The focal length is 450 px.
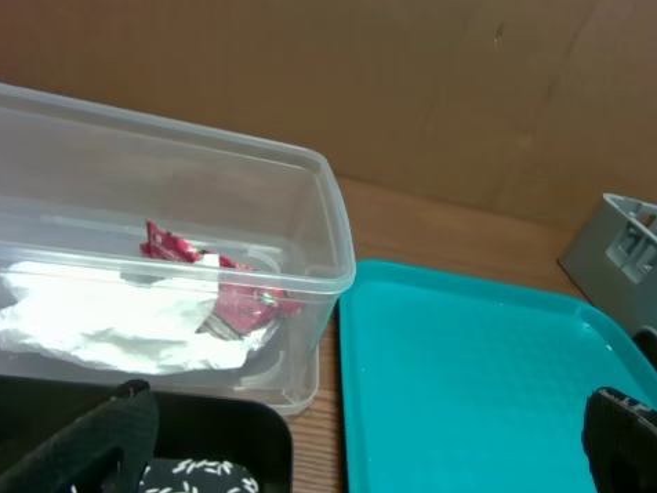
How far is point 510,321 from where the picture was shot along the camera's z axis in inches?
16.48

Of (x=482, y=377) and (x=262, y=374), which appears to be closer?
(x=262, y=374)

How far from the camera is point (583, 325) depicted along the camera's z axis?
0.44m

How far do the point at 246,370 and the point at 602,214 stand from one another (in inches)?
18.10

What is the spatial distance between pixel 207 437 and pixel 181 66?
44.9 cm

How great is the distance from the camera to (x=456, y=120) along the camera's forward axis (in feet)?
1.90

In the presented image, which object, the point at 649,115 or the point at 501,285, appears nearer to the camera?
the point at 501,285

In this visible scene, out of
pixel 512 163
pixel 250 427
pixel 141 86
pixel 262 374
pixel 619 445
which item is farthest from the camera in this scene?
pixel 512 163

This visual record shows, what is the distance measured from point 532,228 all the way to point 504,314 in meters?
0.26

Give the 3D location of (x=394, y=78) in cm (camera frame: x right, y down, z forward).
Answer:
(8.2, -20.8, 54.9)

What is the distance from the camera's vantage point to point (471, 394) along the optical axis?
0.33 meters

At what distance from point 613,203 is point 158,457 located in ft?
1.73

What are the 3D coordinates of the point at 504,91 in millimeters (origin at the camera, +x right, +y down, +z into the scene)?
(227, -199, 557)

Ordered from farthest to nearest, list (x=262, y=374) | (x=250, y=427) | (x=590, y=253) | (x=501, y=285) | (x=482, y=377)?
(x=590, y=253)
(x=501, y=285)
(x=482, y=377)
(x=262, y=374)
(x=250, y=427)

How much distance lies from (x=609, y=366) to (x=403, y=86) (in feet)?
1.28

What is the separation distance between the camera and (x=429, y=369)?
1.115 ft

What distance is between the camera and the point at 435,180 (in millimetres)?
623

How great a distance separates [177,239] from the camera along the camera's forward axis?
0.33 meters

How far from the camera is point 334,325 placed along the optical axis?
0.36 metres

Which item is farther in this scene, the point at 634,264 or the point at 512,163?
the point at 512,163

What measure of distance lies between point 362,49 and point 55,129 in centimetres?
33.7

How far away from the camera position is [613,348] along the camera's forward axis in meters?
0.42

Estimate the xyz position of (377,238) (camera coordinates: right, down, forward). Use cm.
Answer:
(5.6, -0.9, 50.0)
